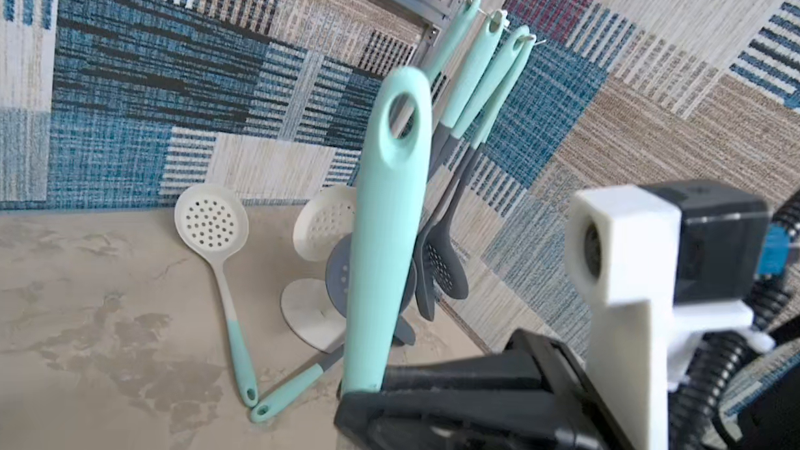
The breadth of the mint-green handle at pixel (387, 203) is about 0.8 inches.
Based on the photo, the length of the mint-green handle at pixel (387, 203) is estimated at 4.1 inches.
